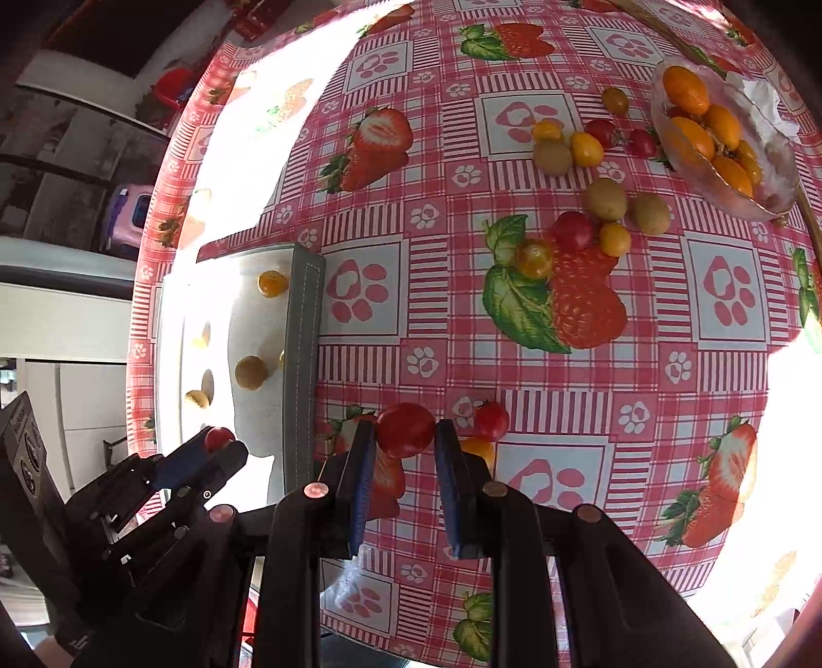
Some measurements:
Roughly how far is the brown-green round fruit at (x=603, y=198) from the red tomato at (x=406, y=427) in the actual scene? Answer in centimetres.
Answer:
15.5 centimetres
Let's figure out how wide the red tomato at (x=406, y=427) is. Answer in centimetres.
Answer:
2.3 centimetres
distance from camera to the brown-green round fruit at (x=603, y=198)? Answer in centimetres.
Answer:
13.1 centimetres
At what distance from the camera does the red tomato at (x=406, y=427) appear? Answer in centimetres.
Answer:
11.6 centimetres
